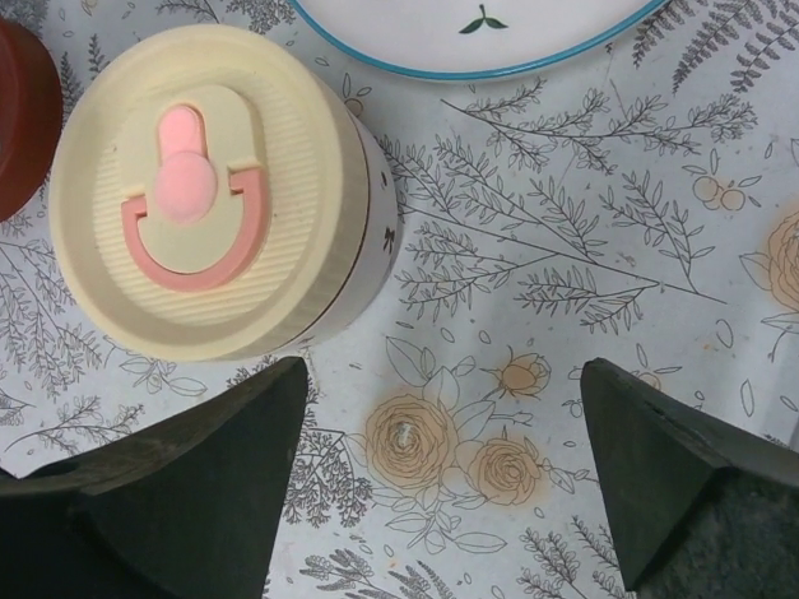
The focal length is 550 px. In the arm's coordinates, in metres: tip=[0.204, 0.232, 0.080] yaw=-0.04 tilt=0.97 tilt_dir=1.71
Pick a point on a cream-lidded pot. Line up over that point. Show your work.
Cream-lidded pot: pixel (221, 193)
Going straight down, the gripper lands at: (492, 362)
Error right in the picture ≈ -0.078 m
Error up in the picture ≈ 0.057 m
Picture right, in the arm's axes = (cos(yaw), sin(yaw)) = (cos(-0.04), sin(-0.04)) = (0.999, -0.040)
Picture up, in the arm's axes = (-sin(yaw), cos(yaw)) = (0.040, 0.999)
Move = error right × picture right + error up × picture up = -0.078 × (0.999, -0.040) + 0.057 × (0.040, 0.999) = (-0.076, 0.060) m
Goal = tip + move = (0.204, 0.232) + (-0.076, 0.060) = (0.128, 0.292) m
Length of the move = √((-0.076)² + 0.060²) = 0.097 m
Lined up to begin with (within 0.02 m)? 0.097 ≥ 0.02, so no
